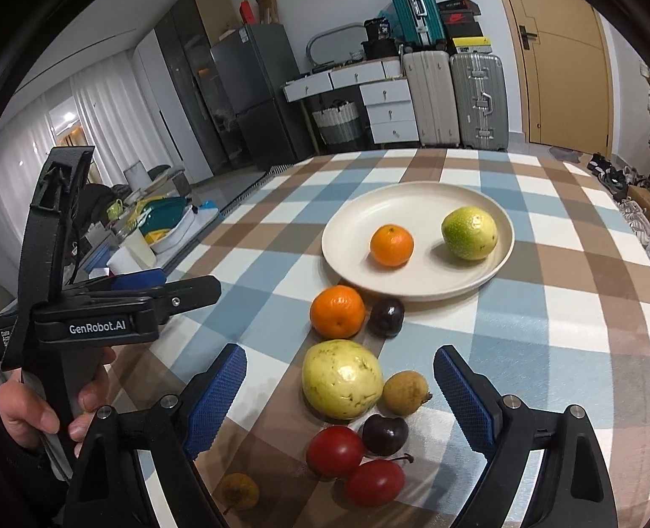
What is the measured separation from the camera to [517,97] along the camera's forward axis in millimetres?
1300

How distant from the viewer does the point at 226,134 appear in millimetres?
2366

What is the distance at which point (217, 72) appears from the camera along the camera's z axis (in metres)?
1.84

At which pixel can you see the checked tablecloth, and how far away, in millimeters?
(552, 325), 143 millimeters

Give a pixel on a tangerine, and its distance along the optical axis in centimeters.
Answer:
(391, 245), 22.4 centimeters

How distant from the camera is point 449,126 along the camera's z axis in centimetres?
142.9

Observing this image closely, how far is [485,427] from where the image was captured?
0.06 metres

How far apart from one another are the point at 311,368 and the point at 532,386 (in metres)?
0.15

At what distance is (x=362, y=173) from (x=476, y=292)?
1.087ft

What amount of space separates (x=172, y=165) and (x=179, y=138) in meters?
0.45

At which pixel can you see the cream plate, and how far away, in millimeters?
[370, 210], 320 millimeters

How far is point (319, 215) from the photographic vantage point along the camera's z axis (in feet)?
1.23

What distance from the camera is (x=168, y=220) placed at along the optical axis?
73.9 cm

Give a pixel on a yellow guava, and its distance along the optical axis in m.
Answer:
(342,378), 0.130 m

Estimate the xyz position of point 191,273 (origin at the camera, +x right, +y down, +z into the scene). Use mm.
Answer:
(-208, 11, 367)

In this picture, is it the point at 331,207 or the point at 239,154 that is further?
the point at 239,154

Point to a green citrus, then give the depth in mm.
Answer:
(469, 232), 191 mm

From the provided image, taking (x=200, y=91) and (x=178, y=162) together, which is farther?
(x=178, y=162)

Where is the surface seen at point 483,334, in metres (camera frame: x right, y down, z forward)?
(0.119, 0.052, 0.164)

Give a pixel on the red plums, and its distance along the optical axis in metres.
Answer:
[334,450], 0.113 metres

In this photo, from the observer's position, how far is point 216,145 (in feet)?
8.24

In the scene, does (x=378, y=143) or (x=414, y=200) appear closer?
(x=414, y=200)

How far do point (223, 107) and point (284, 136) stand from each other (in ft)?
2.79
